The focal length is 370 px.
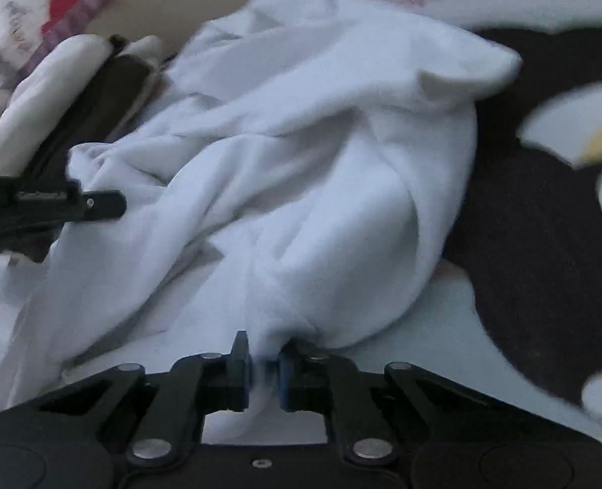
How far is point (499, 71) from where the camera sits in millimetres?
149

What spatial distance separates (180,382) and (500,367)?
13.1 cm

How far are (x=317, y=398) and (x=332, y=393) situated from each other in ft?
0.057

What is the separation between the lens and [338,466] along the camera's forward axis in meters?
0.053

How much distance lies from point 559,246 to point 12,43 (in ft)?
3.210

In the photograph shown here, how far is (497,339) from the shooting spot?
0.144 meters

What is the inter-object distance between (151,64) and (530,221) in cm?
54.6

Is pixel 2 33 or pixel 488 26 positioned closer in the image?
pixel 488 26

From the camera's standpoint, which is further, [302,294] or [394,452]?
[302,294]

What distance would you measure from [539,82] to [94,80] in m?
0.510

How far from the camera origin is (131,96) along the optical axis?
468 mm

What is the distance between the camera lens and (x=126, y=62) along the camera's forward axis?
18.03 inches

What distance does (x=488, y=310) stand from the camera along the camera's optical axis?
6.01 inches

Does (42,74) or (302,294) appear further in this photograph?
(42,74)

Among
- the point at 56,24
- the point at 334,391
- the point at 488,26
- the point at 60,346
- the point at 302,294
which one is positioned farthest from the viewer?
the point at 56,24

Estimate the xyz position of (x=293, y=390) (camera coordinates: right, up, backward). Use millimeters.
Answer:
(-1, -38, -93)

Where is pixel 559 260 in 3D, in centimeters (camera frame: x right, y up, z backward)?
(12.2, -0.6, -14.4)

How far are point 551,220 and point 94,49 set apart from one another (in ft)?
1.755

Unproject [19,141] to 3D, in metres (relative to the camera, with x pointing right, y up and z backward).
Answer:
(-0.326, 0.126, -0.333)

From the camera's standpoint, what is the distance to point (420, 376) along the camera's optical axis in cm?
8.5

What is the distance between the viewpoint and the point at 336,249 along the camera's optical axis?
0.416 feet

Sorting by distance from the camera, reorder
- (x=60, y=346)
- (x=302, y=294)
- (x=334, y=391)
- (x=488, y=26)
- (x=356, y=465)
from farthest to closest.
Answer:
(x=488, y=26) > (x=60, y=346) > (x=302, y=294) > (x=334, y=391) > (x=356, y=465)

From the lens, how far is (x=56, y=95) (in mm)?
368
